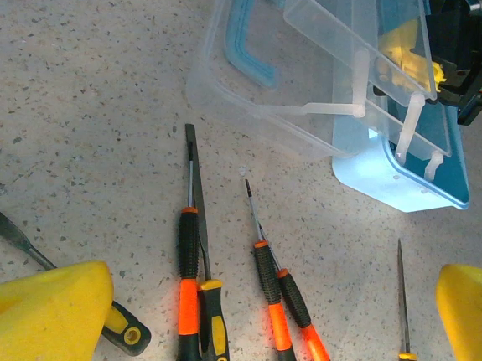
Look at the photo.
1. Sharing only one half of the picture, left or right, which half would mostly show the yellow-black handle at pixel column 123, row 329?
Left
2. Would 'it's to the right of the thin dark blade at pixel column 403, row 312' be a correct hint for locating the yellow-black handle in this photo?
No
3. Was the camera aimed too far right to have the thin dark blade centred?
No
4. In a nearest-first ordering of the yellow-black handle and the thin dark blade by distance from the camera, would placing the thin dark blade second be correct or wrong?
Correct
